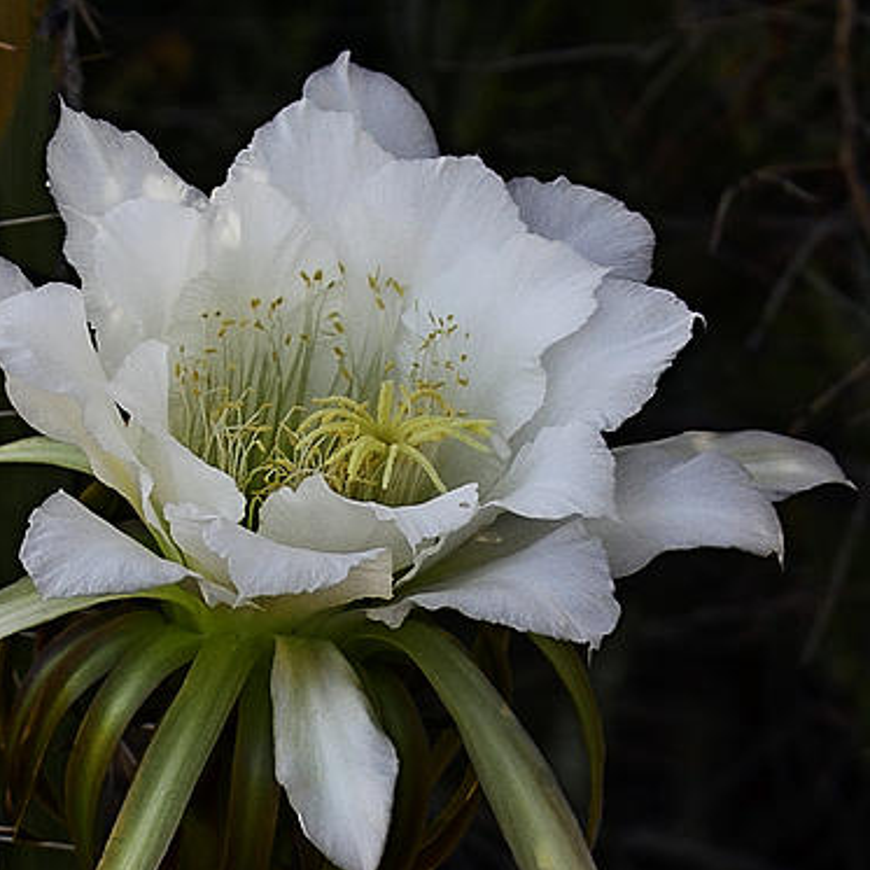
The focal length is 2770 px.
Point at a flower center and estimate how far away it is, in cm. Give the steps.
Position in the image: (323, 397)
Edges: (176, 381), (488, 421)
Size in pixels = √((488 - 176)² + (421 - 381)²) = 315 px
True size ≈ 5.2 cm
Distance = focal length · true size / size in pixels = 2770 · 5.2 / 315 = 45.7 cm
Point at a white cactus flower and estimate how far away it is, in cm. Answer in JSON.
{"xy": [337, 409], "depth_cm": 45.0}
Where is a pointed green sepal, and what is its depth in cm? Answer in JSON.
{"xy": [141, 829], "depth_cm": 40.3}
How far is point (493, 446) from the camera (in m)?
0.44
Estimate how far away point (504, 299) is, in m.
0.45
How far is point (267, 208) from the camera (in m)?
0.45
